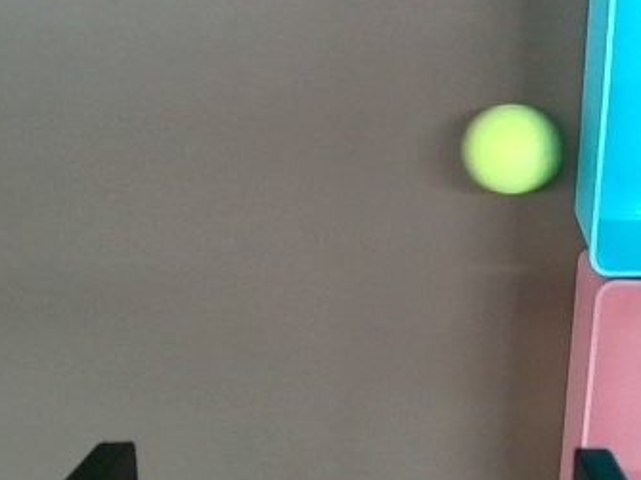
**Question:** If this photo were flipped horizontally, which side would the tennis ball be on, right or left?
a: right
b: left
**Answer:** b

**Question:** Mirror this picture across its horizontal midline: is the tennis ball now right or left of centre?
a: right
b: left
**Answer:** a

